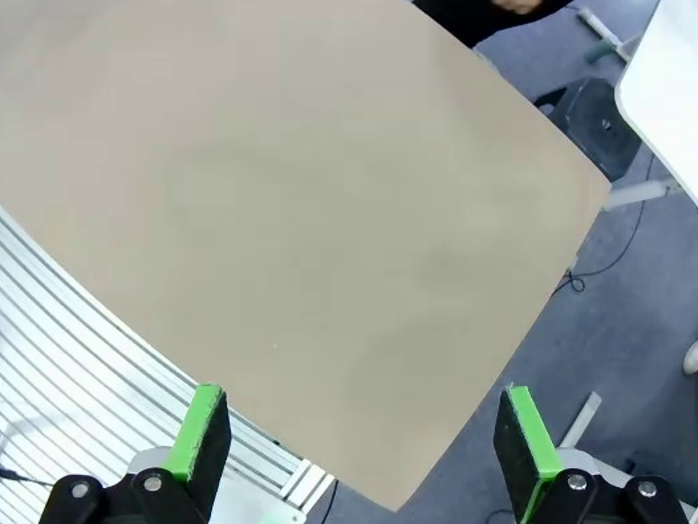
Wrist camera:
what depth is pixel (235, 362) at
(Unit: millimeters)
Around 579 millimeters.
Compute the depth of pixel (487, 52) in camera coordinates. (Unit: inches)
Close to 65.0 inches.
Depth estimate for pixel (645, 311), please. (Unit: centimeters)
Looks like 173.2 centimeters.
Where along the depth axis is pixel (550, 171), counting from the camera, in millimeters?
I'd say 668 millimeters.
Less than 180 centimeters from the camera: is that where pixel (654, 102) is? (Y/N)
Y.
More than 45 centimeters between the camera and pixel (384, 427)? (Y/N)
Y.
